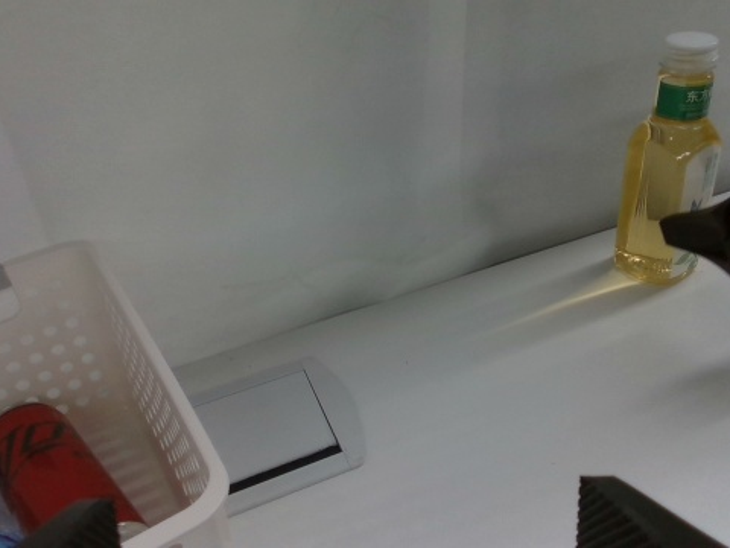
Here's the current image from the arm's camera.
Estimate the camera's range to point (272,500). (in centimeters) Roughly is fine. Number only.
46
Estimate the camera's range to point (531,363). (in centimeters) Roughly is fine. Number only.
53
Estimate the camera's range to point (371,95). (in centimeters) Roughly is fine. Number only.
49
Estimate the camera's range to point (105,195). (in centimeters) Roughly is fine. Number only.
46
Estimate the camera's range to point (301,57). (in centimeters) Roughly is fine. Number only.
46
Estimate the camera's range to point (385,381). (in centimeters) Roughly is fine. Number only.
54
